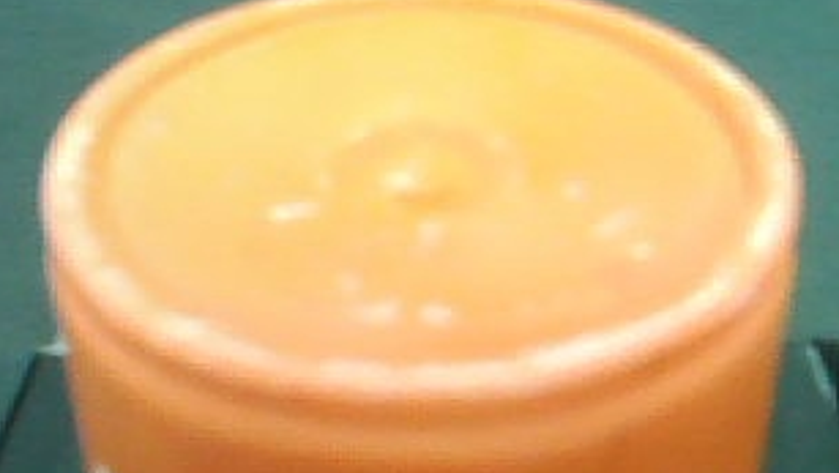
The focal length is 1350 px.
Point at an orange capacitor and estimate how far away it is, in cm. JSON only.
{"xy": [422, 258], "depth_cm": 7.2}
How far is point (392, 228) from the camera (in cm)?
7.3
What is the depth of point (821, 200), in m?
0.33
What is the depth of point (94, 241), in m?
0.07
